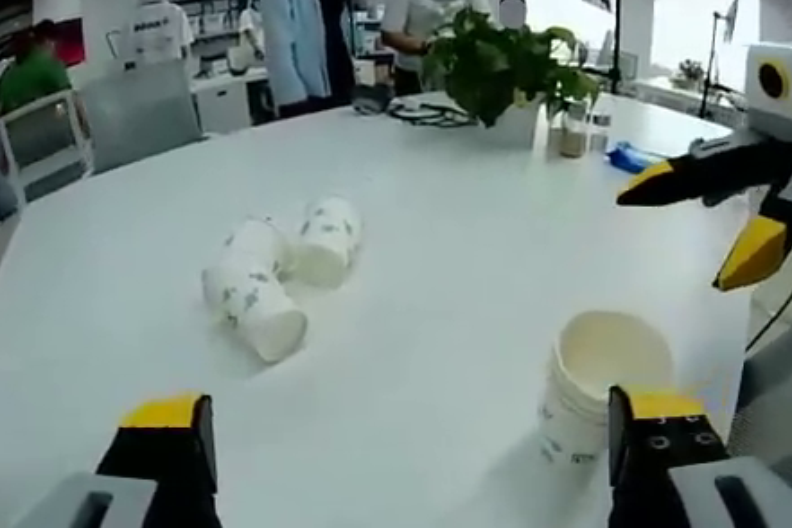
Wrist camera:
width across the white paper cup at x=324, y=254 = 61 mm
the potted plant at x=496, y=70 to the white paper cup at x=324, y=254 straight line = 517 mm
true length of the white paper cup at x=324, y=254 = 99 mm
estimated depth of the potted plant at x=496, y=70 = 688 mm
